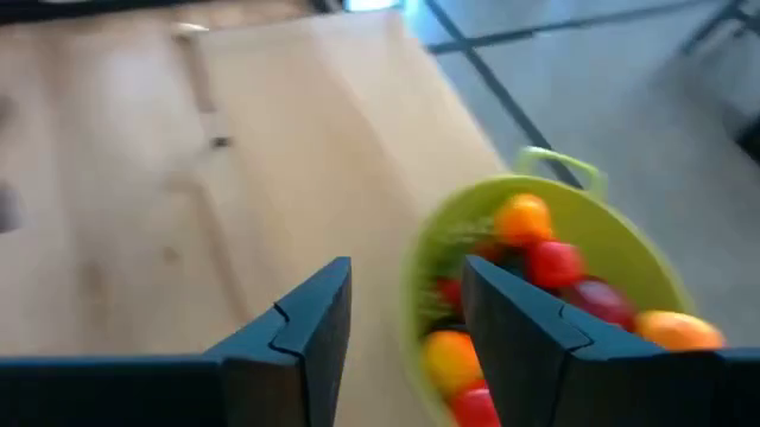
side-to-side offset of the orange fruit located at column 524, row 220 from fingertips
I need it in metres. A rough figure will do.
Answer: right 0.07 metres
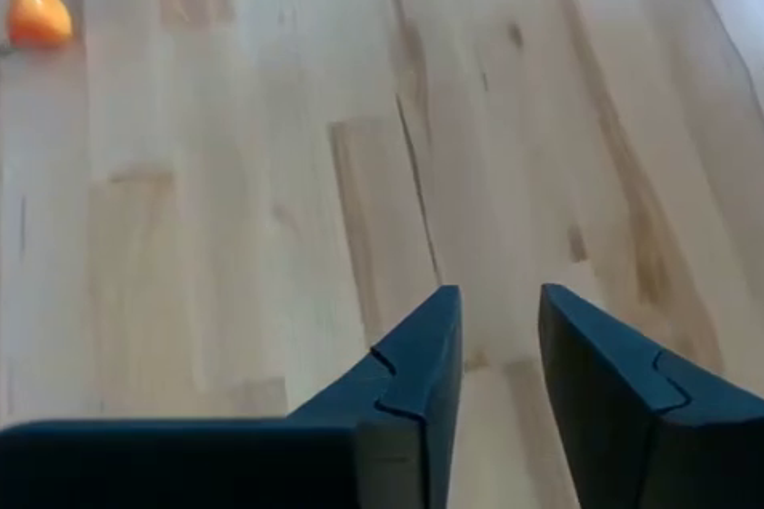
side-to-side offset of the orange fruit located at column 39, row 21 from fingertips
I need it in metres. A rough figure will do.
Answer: left 0.24 metres
